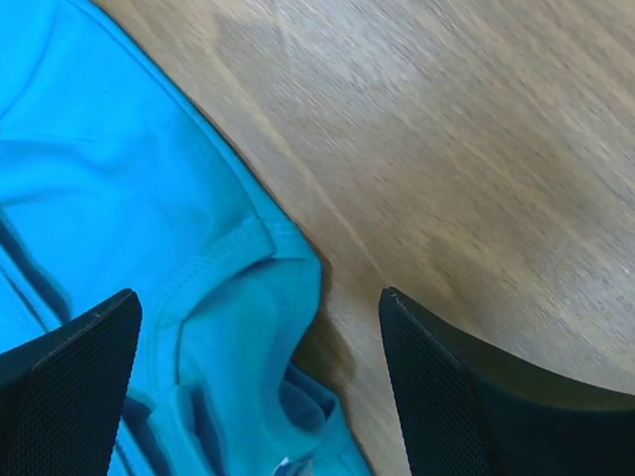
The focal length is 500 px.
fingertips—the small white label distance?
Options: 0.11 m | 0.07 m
0.07 m
